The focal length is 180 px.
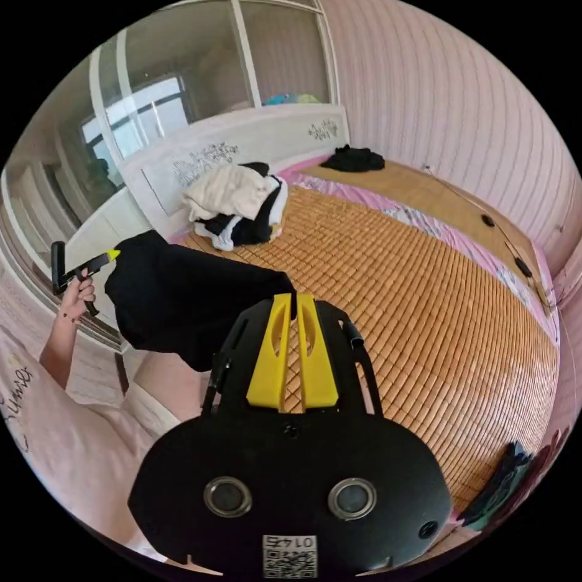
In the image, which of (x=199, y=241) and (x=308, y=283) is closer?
(x=308, y=283)

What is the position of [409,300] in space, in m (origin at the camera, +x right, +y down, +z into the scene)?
(0.356, 0.028, 0.455)

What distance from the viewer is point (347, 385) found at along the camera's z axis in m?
0.061

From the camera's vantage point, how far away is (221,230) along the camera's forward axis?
0.574m

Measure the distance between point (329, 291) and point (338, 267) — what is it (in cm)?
10.6

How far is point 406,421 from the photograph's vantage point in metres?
0.271

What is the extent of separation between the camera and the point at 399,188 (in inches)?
37.51

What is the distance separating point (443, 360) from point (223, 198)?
2.664 feet

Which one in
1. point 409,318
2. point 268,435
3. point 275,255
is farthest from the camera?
point 275,255

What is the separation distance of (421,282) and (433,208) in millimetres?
707

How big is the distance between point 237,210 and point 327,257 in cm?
34.9

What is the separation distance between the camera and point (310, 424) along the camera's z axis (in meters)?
0.045

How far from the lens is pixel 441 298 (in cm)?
43.8

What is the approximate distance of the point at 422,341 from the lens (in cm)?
37.5

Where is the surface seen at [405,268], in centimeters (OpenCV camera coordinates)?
(39.8, -8.0, 52.9)

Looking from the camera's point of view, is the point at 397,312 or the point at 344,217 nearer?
the point at 397,312

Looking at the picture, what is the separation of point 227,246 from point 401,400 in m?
0.763

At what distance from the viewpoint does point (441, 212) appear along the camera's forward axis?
0.755 metres

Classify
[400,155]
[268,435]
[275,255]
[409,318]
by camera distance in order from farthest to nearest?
[400,155], [275,255], [409,318], [268,435]

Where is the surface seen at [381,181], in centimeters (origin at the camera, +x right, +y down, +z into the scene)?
(64.9, -79.5, 102.1)

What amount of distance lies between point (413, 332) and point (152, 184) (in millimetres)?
1304

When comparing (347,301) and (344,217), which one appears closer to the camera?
(347,301)

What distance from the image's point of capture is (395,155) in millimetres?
1122
